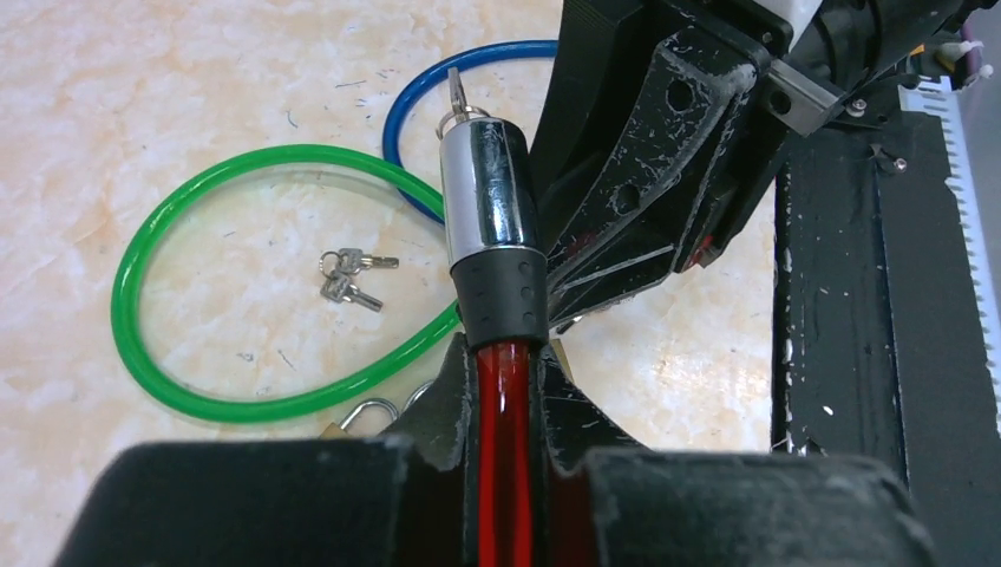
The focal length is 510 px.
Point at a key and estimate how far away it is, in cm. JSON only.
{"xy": [339, 289], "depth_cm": 32.3}
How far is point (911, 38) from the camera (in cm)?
17.0
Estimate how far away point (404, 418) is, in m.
0.090
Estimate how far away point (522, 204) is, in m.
0.127
